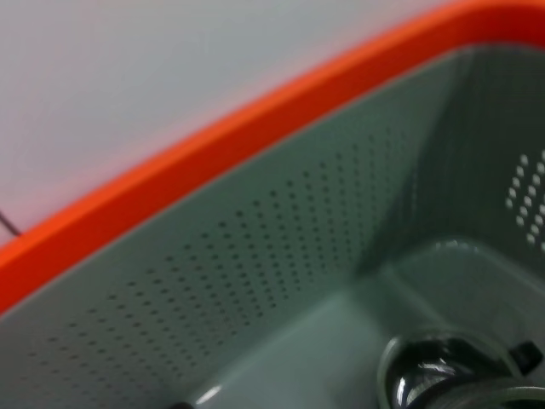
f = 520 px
nearer the camera, point column 209, row 83 or point column 541, row 176: point column 209, row 83
point column 80, row 29 depth from viewpoint: 17.0 centimeters
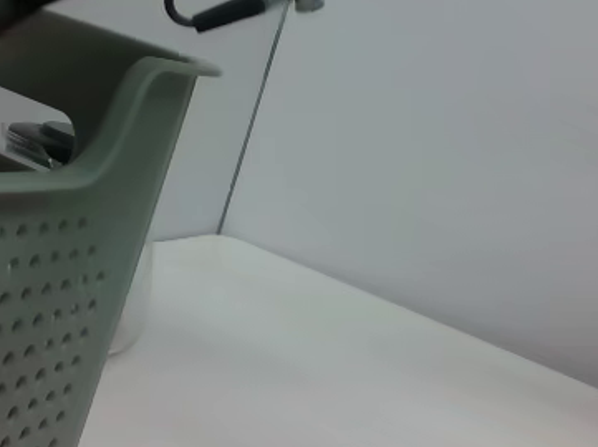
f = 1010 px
nearer the camera, point column 85, row 225 or point column 380, row 374: point column 85, row 225
point column 570, row 283 depth from viewpoint: 87.1 centimeters
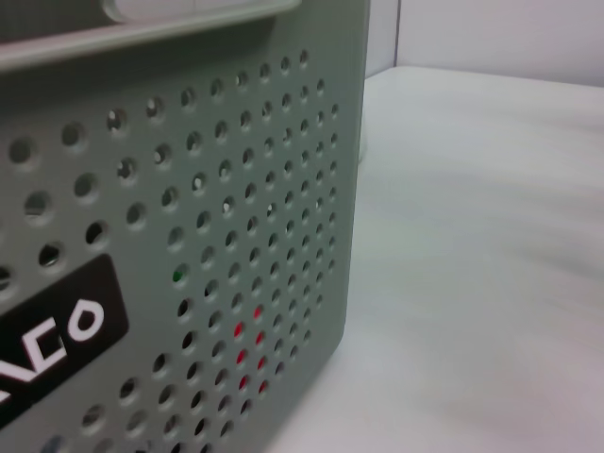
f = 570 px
nearer the camera, point column 414, row 194 or point column 595, row 259: point column 595, row 259
point column 582, row 215 depth from viewpoint: 38.7 centimeters
